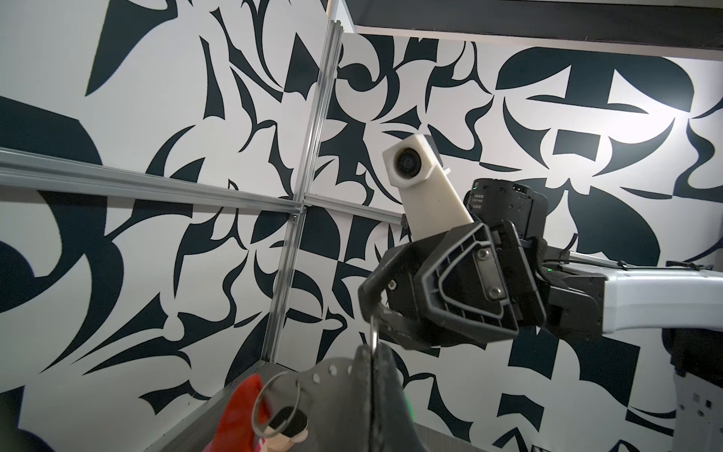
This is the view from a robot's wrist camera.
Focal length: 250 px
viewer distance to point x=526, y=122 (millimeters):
658
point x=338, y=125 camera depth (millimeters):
766
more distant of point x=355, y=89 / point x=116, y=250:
point x=355, y=89
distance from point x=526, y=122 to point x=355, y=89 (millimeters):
481
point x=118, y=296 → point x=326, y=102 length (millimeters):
636
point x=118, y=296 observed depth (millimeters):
363
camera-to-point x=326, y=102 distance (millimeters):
770
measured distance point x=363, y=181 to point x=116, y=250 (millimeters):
532
